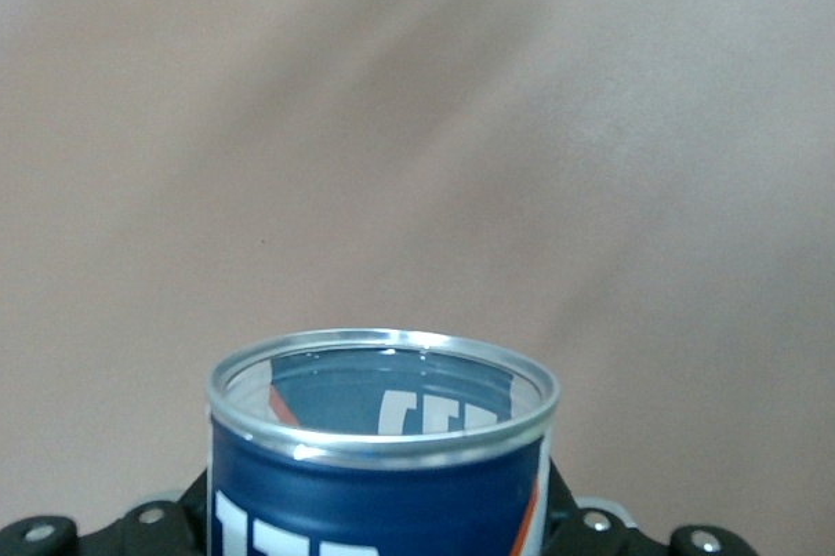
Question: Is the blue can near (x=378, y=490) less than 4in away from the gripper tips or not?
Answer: Yep

